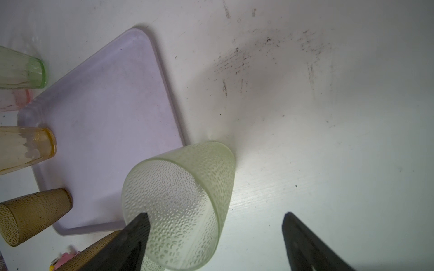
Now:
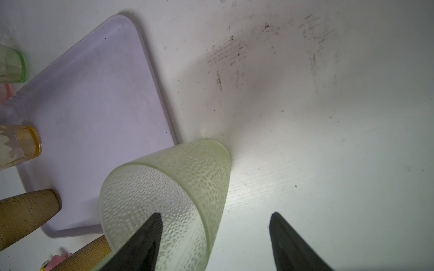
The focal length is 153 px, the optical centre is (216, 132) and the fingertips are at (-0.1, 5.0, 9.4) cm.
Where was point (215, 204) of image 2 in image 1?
[224, 196]
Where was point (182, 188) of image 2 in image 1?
[196, 181]
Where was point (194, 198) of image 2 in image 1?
[207, 188]
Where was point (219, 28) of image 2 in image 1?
[225, 40]
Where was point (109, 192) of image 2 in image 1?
[130, 185]
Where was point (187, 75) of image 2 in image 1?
[195, 83]
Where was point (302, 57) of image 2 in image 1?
[301, 67]
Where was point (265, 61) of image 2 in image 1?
[267, 71]
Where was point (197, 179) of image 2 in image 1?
[208, 173]
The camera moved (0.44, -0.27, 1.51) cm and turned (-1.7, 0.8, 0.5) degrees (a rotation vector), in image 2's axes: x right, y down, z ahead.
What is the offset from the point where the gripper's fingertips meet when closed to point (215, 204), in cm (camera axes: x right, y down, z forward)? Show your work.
In image 1: (224, 196)
Lens distortion: small
Corrected for the turn = (224, 196) rotated by (1.7, -0.8, -0.5) degrees = (222, 191)
Shift in y = 191 - 204 = -13 px
Pixels from centre = 191 - 132 = 59 px
Depth = (focal length × move down - pixels from centre × move ahead) / shift = (153 × (-0.27) - 59 × 1.51) / (-13) = (-41.31 - 89.09) / (-13) = -130.4 / (-13) = 10.0 cm
Right of the camera ≈ 0.0 cm
Down from the camera ≈ 4.4 cm
From the fingertips = (right, down, depth) - fingertips = (0.0, 4.4, 10.0) - (-0.1, 5.0, 9.4) = (0.1, -0.6, 0.6) cm
Would the fingertips close on that exact spot? maybe
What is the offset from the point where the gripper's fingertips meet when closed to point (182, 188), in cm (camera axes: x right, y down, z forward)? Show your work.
In image 1: (196, 181)
Lens distortion: small
Corrected for the turn = (196, 181) rotated by (1.7, -0.8, -0.5) degrees = (194, 176)
Shift in x = 194 - 182 = 12 px
Pixels from centre = 194 - 216 = -22 px
Depth = (focal length × move right - pixels from centre × move ahead) / shift = (153 × 0.44 - (-22) × 1.51) / 12 = (67.32 - (-33.22)) / 12 = 100.54 / 12 = 8.4 cm
Right of the camera ≈ -1.8 cm
Down from the camera ≈ 2.8 cm
From the fingertips = (right, down, depth) - fingertips = (-1.8, 2.8, 8.4) - (-0.1, 5.0, 9.4) = (-1.7, -2.2, -1.0) cm
Would the fingertips close on that exact spot? no
